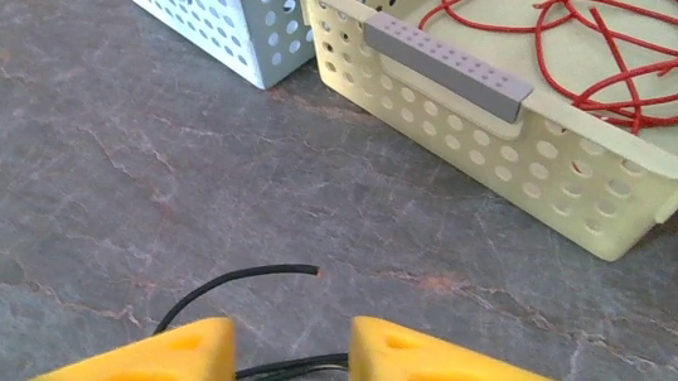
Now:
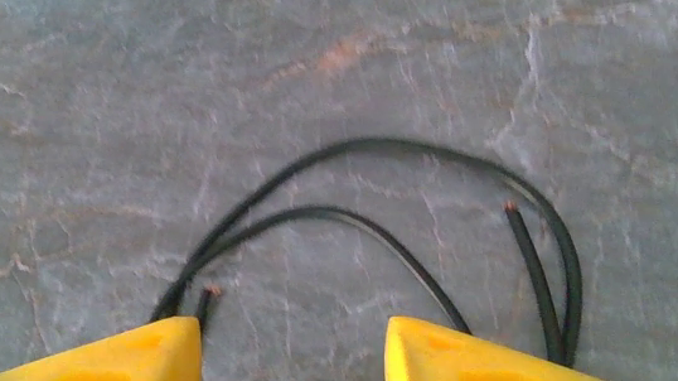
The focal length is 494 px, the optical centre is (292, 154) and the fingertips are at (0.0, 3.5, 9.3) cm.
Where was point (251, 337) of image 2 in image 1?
out of view
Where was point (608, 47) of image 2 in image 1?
out of view
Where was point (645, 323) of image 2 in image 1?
out of view
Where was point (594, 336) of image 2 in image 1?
out of view
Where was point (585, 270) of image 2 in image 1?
out of view
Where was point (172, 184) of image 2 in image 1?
[279, 317]
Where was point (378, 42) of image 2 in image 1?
[470, 289]
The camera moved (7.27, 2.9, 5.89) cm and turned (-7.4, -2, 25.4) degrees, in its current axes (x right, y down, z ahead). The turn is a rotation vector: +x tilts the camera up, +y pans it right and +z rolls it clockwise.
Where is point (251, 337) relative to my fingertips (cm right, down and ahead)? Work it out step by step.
Match in image 1: out of view, so can't triangulate
Depth by eye ≈ 14.4 cm
Right of the camera = (x - centre x) × depth / focal length = (251 - 292) × 14.4 / 494 = -1.2 cm
Down from the camera = (y - centre y) × depth / focal length = (337 - 154) × 14.4 / 494 = 5.3 cm
From the fingertips = (right, down, depth) - fingertips = (-1.2, 5.3, 14.4) - (0.0, 3.5, 9.3) = (-1.2, 1.8, 5.1) cm
If I closed now, would that point be between the fingertips? no
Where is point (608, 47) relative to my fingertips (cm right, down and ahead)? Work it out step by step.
Match in image 1: out of view, so can't triangulate
Depth by eye ≈ 13.6 cm
Right of the camera = (x - centre x) × depth / focal length = (608 - 292) × 13.6 / 494 = 8.7 cm
Down from the camera = (y - centre y) × depth / focal length = (47 - 154) × 13.6 / 494 = -2.9 cm
From the fingertips = (right, down, depth) - fingertips = (8.7, -2.9, 13.6) - (0.0, 3.5, 9.3) = (8.7, -6.4, 4.3) cm
If I closed now, would that point be between the fingertips? no
